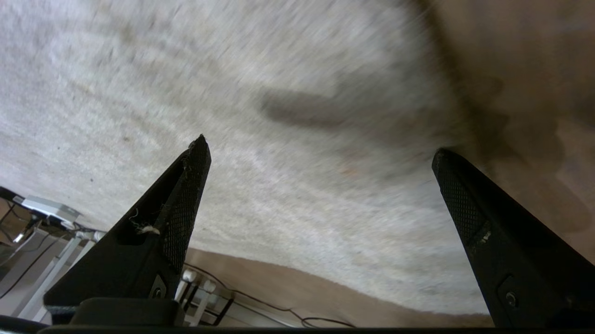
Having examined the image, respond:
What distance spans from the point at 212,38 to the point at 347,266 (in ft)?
0.827

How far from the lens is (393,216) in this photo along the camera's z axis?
0.621 ft

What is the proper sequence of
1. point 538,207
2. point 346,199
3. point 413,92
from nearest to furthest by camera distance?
1. point 413,92
2. point 538,207
3. point 346,199

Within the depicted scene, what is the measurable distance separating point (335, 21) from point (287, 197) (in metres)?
0.143

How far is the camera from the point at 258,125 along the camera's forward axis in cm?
15.5

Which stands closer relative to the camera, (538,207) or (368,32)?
(368,32)

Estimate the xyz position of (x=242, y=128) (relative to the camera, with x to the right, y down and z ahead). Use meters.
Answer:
(-0.030, -0.025, 0.163)

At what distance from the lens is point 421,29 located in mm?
94

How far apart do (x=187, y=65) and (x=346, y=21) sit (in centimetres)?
7.7

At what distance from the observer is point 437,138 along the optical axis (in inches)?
4.99

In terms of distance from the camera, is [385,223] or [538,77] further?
[385,223]

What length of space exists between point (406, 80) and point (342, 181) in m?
0.078

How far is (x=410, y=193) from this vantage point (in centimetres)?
16.3

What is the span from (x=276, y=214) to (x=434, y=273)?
13.9 cm

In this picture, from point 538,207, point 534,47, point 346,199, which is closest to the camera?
point 534,47

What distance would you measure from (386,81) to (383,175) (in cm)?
6.1

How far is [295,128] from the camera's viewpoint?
146 mm

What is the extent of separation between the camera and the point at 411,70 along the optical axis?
104 mm

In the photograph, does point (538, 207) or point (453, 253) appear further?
point (453, 253)

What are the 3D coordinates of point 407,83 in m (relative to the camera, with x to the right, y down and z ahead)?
(0.040, -0.033, 0.108)

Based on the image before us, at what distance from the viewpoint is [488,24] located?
0.286ft

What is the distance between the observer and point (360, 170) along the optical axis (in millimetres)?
160

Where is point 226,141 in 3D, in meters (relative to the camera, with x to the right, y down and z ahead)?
(-0.043, -0.020, 0.182)
